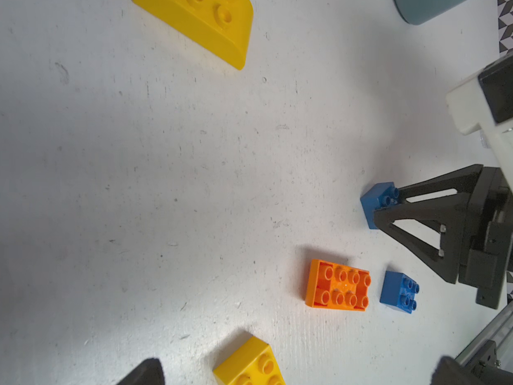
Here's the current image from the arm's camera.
Input: Toward the blue brick located at (401, 287): does the yellow brick located at (250, 379) go closer to the camera or farther from the camera? Answer in JSON.
Output: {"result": "farther"}
Input: Given that the blue brick located at (401, 287) won't move, must the yellow brick located at (250, 379) go left or right to reach it? Answer in JSON.
Output: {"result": "right"}
Input: To head to the yellow brick located at (250, 379), should the orange brick located at (338, 284) move down or up in the image? Answer in JSON.
Output: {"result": "down"}
Input: The yellow brick located at (250, 379): which way does the orange brick located at (338, 284) have to move to get there, right or left? Answer in JSON.
Output: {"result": "left"}
Input: Compared to the yellow brick located at (250, 379), is the blue brick located at (401, 287) down or up on screen? Answer in JSON.
Output: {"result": "up"}
Input: Picture the gripper moving 0.18 m forward the way it points: would its fingertips end up past the orange brick located at (338, 284)? Answer in JSON.
Output: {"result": true}
